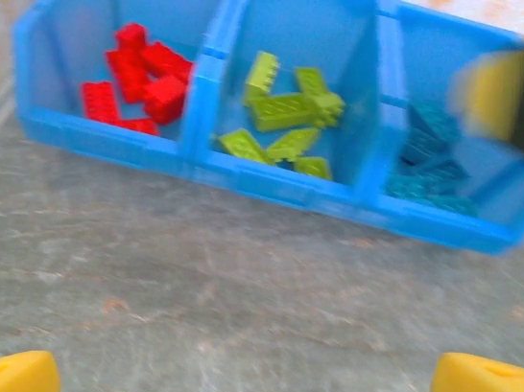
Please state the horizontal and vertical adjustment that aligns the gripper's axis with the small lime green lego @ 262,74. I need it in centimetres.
Right: 1.8 cm / up: 4.7 cm.
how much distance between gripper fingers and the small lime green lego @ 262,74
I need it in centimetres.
39.1 cm.
